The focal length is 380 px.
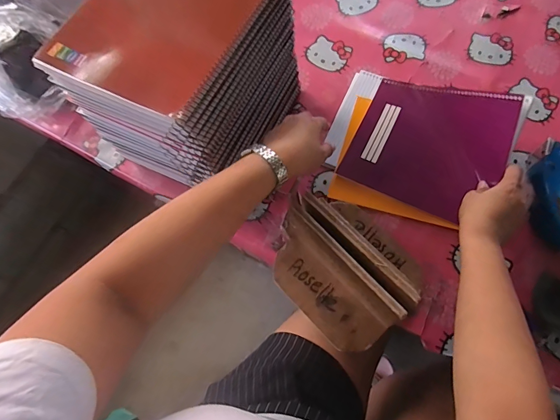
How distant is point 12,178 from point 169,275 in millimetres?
1017

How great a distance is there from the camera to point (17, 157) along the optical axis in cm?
113.6

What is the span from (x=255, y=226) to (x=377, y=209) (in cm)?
19.4

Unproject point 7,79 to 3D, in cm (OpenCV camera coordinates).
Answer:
(-45.2, -21.9, 68.9)

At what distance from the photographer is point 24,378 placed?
0.805 feet

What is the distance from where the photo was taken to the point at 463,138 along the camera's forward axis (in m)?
0.528

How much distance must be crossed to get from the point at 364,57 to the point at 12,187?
1.046 metres

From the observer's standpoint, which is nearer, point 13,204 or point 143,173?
point 143,173

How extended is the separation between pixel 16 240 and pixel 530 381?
1.296 meters

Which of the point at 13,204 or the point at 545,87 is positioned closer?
the point at 545,87

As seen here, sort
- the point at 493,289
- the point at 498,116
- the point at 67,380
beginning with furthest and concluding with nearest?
the point at 498,116 → the point at 493,289 → the point at 67,380

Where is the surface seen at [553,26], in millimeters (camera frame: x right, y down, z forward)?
(513, -345, 658)

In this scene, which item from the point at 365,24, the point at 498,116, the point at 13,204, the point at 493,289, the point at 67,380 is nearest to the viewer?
the point at 67,380

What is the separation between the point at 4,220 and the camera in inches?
44.89

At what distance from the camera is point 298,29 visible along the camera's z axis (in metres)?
0.721

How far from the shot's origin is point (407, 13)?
2.335ft

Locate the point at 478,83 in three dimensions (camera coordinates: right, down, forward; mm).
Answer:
(351, -223, 630)

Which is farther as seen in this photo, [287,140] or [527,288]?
[527,288]

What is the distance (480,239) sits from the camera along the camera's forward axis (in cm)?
43.6

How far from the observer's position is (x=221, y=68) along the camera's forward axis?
442mm

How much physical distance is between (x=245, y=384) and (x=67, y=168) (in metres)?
0.979

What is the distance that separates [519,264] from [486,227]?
140 mm

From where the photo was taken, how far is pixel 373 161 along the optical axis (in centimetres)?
60.4
